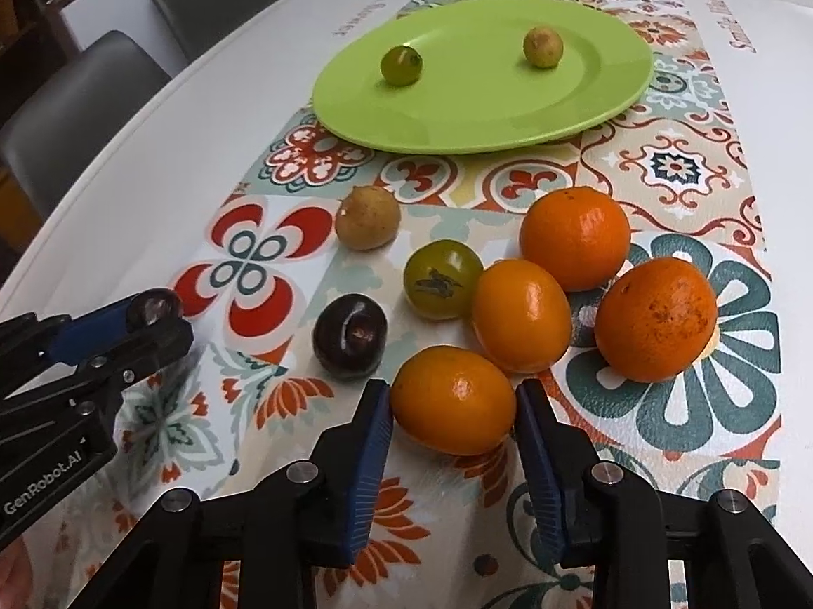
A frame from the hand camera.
<question>For a two-finger grasp, how wide is the tan fruit? No need to be exact.</question>
<answer>3 centimeters</answer>
<question>In this picture, how far from the camera is the tan fruit?
1: 9 centimeters 2: 17 centimeters</question>
<answer>2</answer>
<question>Say which is nearer to the lens: the green plate or the orange.
1: the orange 2: the green plate</question>
<answer>1</answer>
<question>Could you estimate how far the green tomato is from the camera?
1: 7 centimeters 2: 31 centimeters 3: 15 centimeters</question>
<answer>3</answer>
